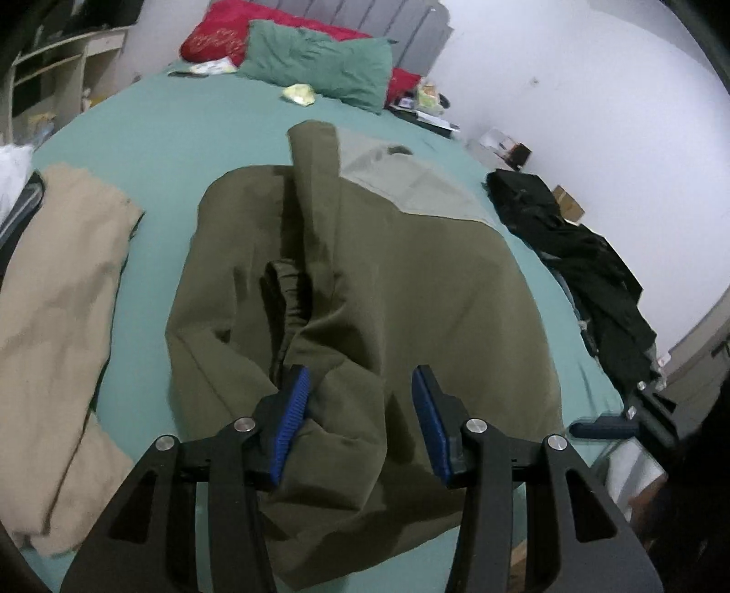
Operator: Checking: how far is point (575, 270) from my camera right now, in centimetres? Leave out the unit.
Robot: 52.2
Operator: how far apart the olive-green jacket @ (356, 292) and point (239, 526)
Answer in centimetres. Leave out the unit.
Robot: 10.8
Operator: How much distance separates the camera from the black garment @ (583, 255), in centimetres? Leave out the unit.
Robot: 52.0
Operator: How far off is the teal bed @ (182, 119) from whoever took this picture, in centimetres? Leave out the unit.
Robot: 36.8
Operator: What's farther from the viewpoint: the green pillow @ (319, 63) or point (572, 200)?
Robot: point (572, 200)
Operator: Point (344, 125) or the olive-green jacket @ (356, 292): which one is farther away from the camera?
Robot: point (344, 125)
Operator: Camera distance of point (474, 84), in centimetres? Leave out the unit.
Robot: 145.5
